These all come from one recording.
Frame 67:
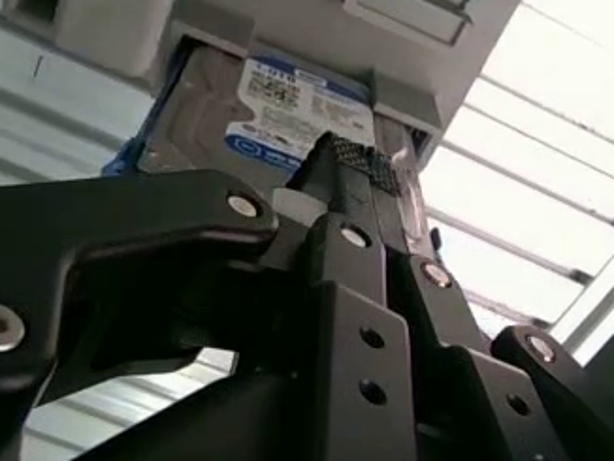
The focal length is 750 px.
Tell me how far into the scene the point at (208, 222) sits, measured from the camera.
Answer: 108 mm
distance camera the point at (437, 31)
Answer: 338 mm
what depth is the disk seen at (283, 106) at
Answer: 296 mm
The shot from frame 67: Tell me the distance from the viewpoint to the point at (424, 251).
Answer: 146 mm
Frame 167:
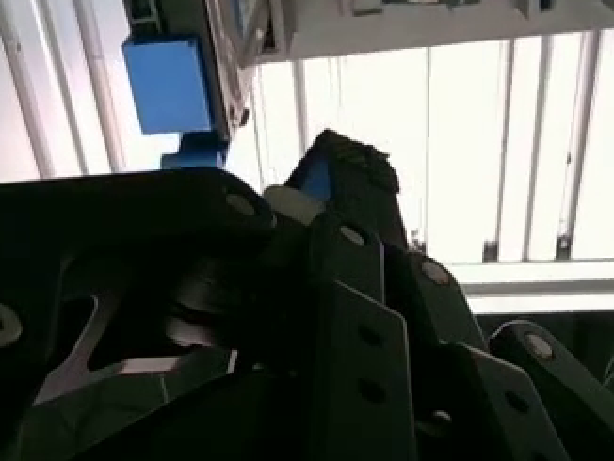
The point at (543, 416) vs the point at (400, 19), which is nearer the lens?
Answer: the point at (543, 416)
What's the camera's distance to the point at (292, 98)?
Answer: 373 mm
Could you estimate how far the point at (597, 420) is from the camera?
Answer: 109 mm
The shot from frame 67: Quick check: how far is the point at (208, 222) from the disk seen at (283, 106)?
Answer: 195 mm
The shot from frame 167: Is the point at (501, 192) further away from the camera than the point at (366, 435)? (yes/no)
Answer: yes
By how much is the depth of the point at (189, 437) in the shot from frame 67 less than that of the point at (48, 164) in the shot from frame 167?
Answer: 322 mm
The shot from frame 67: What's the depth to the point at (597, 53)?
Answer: 358 mm
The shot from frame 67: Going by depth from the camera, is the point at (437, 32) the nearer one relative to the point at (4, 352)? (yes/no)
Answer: no
